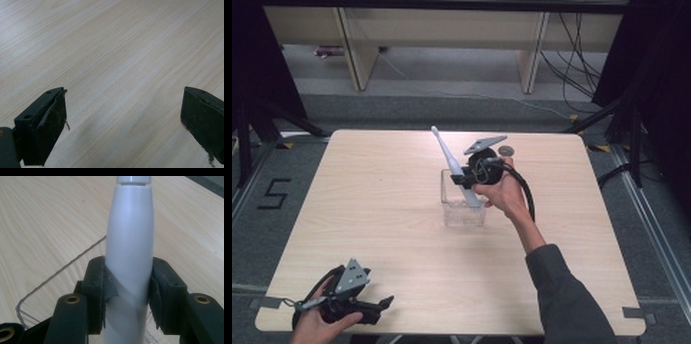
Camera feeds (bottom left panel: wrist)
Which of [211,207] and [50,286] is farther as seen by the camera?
[211,207]

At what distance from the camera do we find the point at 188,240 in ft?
0.895

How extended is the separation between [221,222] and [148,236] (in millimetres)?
268

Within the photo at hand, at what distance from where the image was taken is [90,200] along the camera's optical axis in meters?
0.327

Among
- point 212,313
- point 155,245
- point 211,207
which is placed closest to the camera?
point 212,313

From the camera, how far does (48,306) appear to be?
0.221 metres

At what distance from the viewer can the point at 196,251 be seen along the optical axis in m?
0.261

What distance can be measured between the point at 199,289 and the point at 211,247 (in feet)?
0.245

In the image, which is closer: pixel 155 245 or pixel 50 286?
pixel 50 286

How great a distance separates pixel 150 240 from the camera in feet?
0.280

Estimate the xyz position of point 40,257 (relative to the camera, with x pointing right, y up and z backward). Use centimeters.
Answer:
(-10.5, 0.4, -26.0)

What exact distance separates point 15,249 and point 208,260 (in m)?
0.285

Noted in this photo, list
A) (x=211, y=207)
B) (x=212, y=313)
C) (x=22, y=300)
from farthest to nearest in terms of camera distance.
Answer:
(x=211, y=207) > (x=22, y=300) > (x=212, y=313)

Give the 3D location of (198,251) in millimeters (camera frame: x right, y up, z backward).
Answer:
(126, 12, -261)

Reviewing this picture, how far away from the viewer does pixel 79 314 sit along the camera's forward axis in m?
0.061

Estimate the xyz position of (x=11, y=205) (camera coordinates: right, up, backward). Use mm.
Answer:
(-185, 102, -325)

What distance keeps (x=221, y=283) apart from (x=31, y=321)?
24.5 cm

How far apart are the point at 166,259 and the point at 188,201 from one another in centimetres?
13.5

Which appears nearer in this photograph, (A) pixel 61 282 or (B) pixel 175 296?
(B) pixel 175 296

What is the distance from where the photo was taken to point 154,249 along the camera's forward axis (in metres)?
0.265

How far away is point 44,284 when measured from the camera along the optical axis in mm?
237

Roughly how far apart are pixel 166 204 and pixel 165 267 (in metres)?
0.259

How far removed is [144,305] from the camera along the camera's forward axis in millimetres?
92
